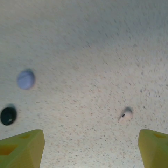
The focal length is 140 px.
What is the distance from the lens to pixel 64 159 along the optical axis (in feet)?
1.02

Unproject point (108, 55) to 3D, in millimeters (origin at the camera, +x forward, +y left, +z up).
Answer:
(304, -56, 63)

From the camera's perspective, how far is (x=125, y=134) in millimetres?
270

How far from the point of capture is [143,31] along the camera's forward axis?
0.924 feet

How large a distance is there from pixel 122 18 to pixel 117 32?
3.4 cm

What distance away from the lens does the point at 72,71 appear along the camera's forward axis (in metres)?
0.33

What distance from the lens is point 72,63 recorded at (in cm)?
33.7

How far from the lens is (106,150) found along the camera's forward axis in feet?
0.92

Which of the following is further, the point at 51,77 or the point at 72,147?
the point at 51,77

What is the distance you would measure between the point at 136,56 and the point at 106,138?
18.2cm

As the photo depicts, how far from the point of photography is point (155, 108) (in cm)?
25.6

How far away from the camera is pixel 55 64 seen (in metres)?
0.35

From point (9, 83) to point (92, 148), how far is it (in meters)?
0.30

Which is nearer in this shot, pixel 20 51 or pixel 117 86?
pixel 117 86

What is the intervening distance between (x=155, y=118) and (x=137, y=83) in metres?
0.08

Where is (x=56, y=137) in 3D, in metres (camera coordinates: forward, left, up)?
(0.328, 0.066, -0.127)

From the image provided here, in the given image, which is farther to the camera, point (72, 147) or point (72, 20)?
point (72, 20)
